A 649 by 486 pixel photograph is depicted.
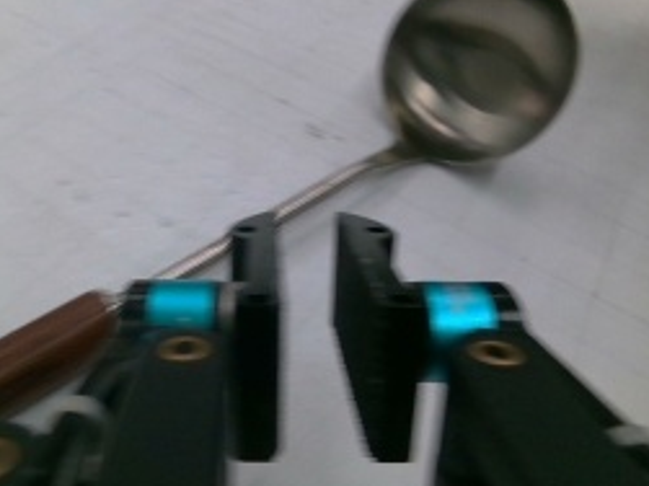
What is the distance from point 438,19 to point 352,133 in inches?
1.99

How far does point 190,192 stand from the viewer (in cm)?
18.6

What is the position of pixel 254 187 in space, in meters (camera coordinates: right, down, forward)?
(-0.025, -0.019, 0.194)

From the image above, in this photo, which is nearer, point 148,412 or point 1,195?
point 148,412

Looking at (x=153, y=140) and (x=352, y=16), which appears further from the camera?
(x=352, y=16)

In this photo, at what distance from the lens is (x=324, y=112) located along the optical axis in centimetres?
22.8

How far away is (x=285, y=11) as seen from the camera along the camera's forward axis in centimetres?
27.3

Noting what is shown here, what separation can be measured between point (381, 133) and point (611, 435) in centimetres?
17.5

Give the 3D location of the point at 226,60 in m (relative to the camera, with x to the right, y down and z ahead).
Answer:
(-0.043, -0.079, 0.239)

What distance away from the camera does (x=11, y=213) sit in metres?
0.167

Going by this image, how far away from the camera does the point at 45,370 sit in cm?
12.8

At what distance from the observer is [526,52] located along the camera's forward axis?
20.5 centimetres

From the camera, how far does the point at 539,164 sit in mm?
232

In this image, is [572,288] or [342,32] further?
[342,32]

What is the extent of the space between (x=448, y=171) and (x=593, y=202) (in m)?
0.055

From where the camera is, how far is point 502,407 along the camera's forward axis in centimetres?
6.3

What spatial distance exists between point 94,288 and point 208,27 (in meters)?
0.150
